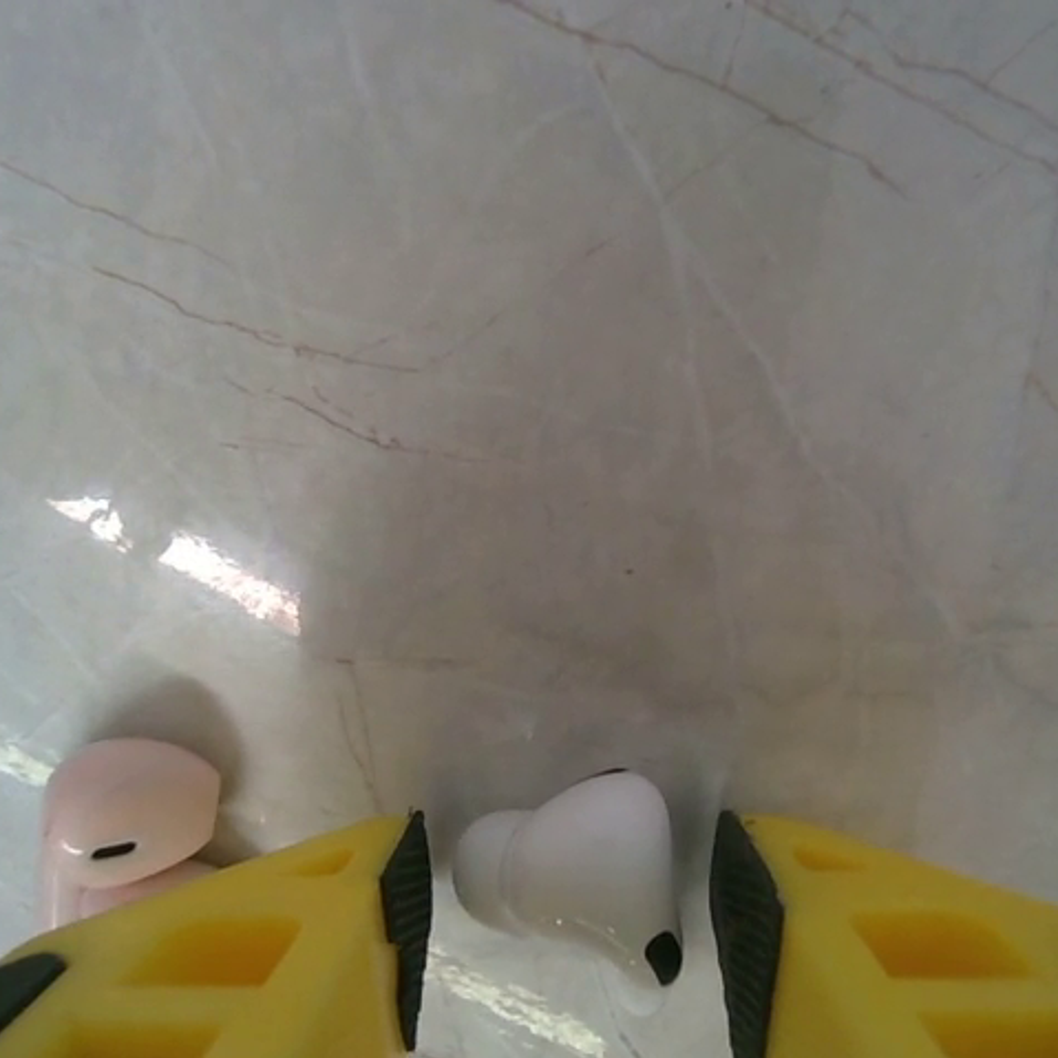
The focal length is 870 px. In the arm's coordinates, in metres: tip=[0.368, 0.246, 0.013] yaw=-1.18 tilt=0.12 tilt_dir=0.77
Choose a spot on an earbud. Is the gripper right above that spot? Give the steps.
Earbud: at (575, 871)
Spot straight below the gripper: (571, 860)
Error right in the image ≈ 0.001 m
Error up in the image ≈ 0.006 m
Image right, in the arm's axes = (cos(yaw), sin(yaw)) = (cos(-1.18), sin(-1.18)) = (0.381, -0.925)
Image up, in the arm's axes = (-sin(yaw), cos(yaw)) = (0.925, 0.381)
Move = error right × image right + error up × image up = 0.001 × (0.381, -0.925) + 0.006 × (0.925, 0.381) = (0.006, 0.001) m
Goal = tip + move = (0.368, 0.246) + (0.006, 0.001) = (0.374, 0.247) m
Distance to move = √(0.006² + 0.001²) = 0.006 m
Lined up (within 0.02 m)? 0.006 < 0.02, so yes
